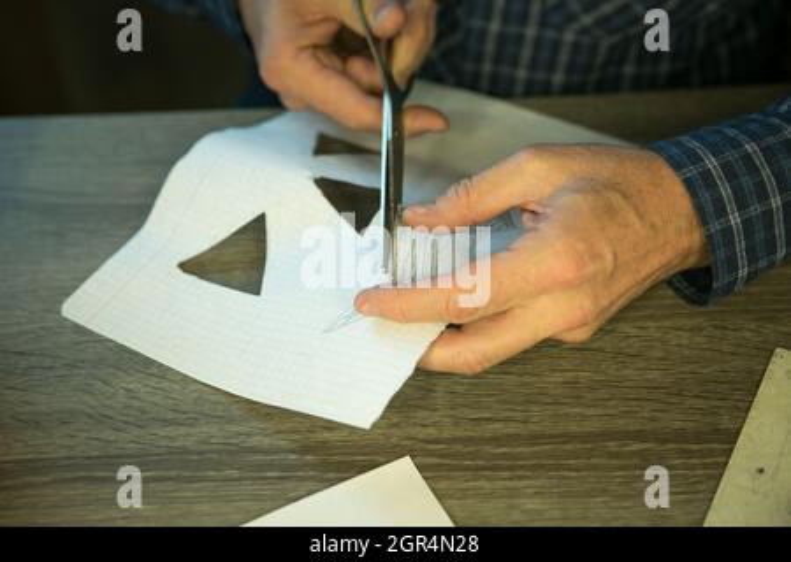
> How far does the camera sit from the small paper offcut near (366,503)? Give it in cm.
about 58.7 centimetres
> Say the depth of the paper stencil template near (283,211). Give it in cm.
about 69.6 centimetres
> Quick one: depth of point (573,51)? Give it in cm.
about 83.2 centimetres
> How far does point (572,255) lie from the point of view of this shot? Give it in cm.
about 61.7 centimetres
